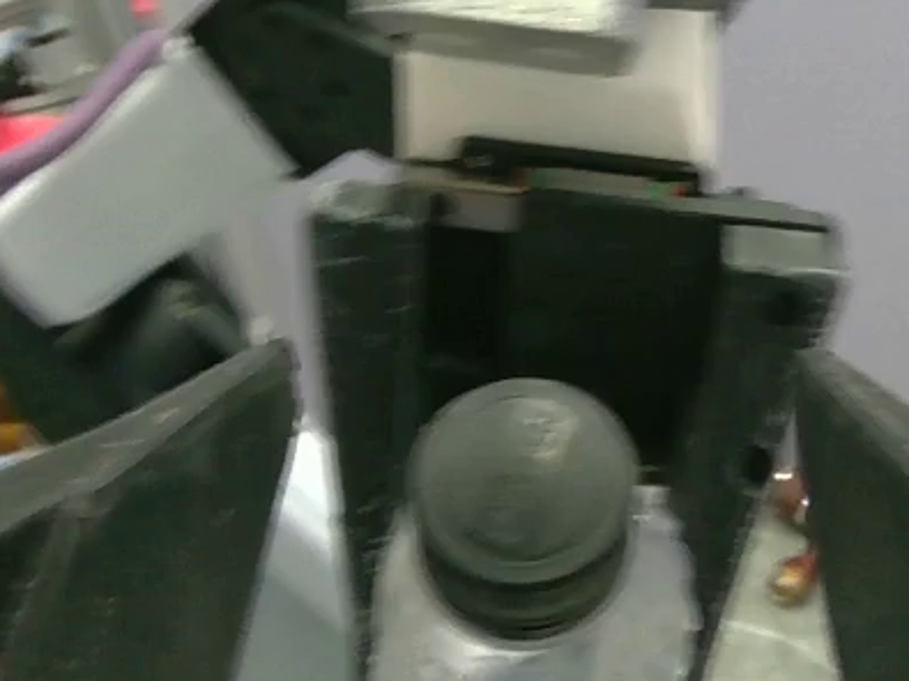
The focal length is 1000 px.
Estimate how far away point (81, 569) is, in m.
0.087
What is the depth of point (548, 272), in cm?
19.1
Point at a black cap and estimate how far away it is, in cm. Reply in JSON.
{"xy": [521, 463], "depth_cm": 12.4}
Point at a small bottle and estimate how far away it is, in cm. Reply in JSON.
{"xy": [535, 597], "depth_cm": 12.2}
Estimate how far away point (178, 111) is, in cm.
30.7
